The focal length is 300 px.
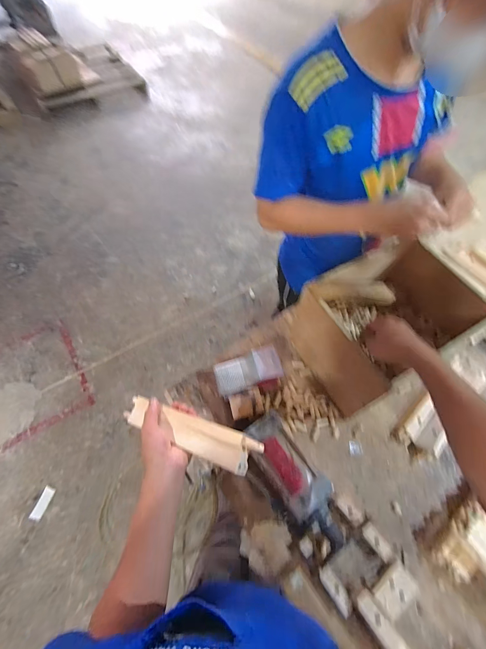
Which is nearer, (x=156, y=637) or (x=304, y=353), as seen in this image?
(x=156, y=637)

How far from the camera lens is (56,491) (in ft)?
4.343

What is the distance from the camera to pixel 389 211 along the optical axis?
54.1 cm

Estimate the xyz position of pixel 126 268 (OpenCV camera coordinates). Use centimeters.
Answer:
(-76.0, -36.3, 195.5)

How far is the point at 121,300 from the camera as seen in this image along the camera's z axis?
1.792 m

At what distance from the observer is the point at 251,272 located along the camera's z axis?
1983 millimetres

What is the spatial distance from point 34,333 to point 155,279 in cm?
74.3

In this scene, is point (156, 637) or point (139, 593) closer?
point (156, 637)

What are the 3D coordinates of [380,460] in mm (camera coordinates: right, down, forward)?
(316, 312, 689)

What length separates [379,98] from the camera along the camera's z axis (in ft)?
1.719

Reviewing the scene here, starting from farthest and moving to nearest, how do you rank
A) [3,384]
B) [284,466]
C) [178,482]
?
[3,384], [284,466], [178,482]

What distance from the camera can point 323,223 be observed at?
1.985 feet

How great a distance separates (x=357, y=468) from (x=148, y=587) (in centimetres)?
47.8

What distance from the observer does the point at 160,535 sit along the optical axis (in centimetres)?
43.2

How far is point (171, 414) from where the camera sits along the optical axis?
535mm

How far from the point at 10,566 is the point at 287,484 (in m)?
1.363

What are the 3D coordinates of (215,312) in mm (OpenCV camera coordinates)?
(-165, -72, 1781)

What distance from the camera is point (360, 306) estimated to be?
30.76 inches

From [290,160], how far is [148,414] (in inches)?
21.54

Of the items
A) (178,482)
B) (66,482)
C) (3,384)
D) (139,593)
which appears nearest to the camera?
(139,593)

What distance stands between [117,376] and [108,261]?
829 millimetres

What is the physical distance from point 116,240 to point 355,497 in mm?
2056

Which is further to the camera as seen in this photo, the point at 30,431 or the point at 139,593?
the point at 30,431
